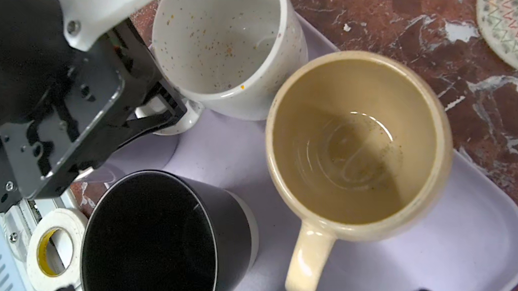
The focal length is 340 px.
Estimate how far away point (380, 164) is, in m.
0.233
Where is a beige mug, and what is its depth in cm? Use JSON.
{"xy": [358, 124], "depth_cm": 23.8}
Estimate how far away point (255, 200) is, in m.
0.271
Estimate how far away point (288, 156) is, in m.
0.192
